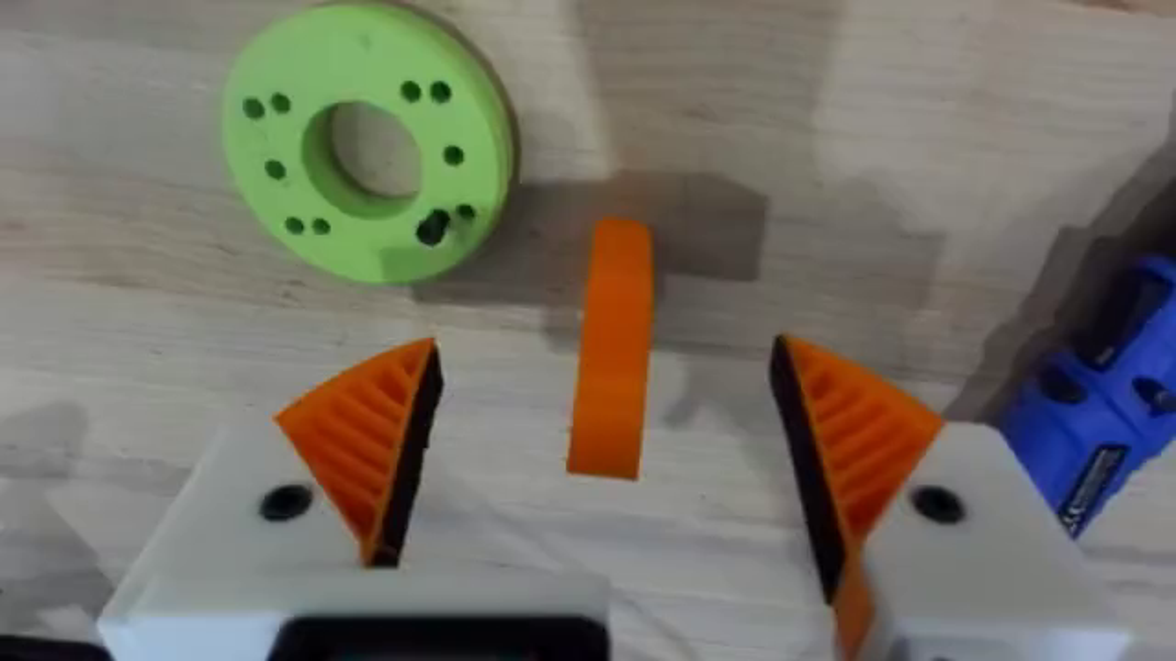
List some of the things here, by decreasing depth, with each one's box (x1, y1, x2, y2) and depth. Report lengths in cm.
1. blue power tool: [998, 257, 1176, 536], 22.4 cm
2. green plastic ring: [222, 6, 514, 283], 20.3 cm
3. orange plastic block: [568, 218, 654, 479], 18.7 cm
4. orange plastic block: [276, 340, 443, 566], 11.4 cm

